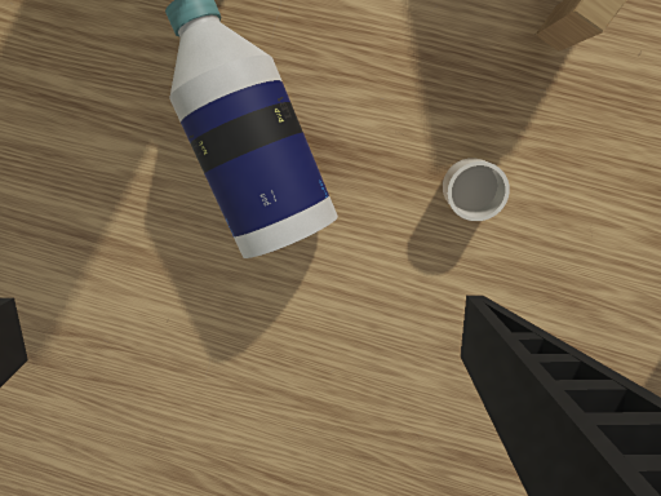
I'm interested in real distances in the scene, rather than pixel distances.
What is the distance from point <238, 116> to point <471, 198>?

~16 cm

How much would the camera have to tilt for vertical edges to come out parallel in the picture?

~74 degrees

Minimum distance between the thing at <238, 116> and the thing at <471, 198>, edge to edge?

~7 cm

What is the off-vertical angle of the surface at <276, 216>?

~78 degrees

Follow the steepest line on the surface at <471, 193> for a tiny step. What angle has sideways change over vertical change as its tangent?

~90 degrees

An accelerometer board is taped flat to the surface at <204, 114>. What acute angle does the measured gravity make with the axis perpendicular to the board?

~14 degrees

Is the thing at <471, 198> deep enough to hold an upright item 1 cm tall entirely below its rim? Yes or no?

yes

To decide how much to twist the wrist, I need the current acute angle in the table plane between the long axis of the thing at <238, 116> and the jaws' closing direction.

~67 degrees

